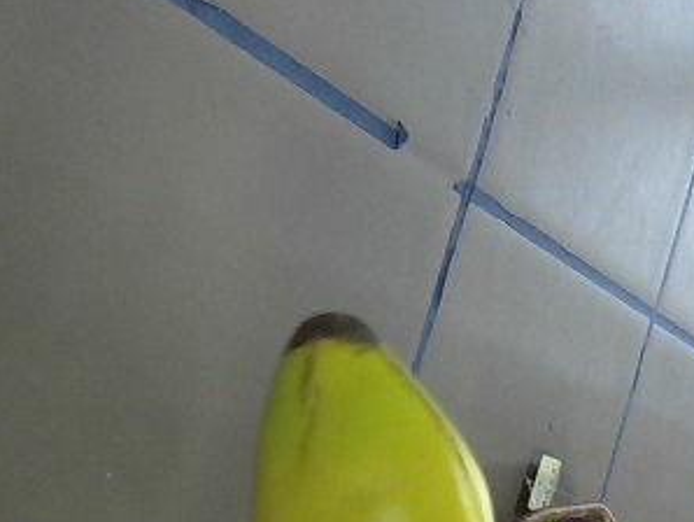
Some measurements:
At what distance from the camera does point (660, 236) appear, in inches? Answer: 38.2 inches.
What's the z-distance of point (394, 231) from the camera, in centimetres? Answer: 60.7 centimetres.
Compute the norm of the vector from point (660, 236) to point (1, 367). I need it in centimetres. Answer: 70.2 centimetres.
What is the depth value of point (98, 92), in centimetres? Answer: 41.3 centimetres.
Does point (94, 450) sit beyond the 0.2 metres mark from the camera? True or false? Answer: True.
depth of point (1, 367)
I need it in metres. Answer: 0.400 metres.
